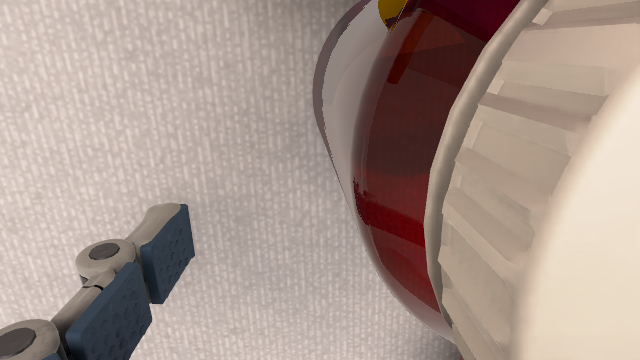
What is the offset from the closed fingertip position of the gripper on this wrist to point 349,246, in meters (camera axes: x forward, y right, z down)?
(0.047, 0.009, 0.013)

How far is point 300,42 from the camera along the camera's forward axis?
152 millimetres

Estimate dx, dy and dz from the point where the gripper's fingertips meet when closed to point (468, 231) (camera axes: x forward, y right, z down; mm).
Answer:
(-105, 7, -15)

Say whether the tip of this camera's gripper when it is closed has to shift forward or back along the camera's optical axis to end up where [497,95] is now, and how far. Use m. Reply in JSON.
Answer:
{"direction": "back", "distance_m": 0.104}

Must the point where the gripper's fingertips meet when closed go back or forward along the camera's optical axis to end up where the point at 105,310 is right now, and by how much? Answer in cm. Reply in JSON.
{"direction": "back", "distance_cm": 4.9}

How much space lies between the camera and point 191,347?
0.652 feet

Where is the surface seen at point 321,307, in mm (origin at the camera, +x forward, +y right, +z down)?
(197, 1, 67)

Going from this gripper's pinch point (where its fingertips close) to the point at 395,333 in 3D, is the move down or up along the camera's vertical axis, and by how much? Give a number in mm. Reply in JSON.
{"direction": "down", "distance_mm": 65}

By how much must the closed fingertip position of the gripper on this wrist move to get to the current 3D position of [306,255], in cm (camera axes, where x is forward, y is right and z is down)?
(4.7, -1.2, 1.7)

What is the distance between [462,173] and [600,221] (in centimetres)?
1.4

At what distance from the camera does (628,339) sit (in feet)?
0.092

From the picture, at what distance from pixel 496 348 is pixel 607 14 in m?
0.028

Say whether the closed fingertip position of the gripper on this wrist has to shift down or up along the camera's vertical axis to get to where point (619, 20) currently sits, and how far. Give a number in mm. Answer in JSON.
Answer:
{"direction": "up", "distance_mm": 31}

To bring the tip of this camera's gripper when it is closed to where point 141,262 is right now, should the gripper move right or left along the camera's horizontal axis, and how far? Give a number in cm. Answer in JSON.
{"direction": "left", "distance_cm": 5.9}

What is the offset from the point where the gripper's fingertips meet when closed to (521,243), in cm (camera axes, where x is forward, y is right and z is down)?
(-11.1, 0.9, -1.5)

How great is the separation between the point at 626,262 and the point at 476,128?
0.64 inches

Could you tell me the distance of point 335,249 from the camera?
186 mm

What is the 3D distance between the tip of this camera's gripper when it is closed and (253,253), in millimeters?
60

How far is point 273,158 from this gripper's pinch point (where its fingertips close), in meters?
0.049

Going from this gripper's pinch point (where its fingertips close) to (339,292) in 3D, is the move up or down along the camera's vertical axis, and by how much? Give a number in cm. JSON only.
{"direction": "down", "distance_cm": 3.8}
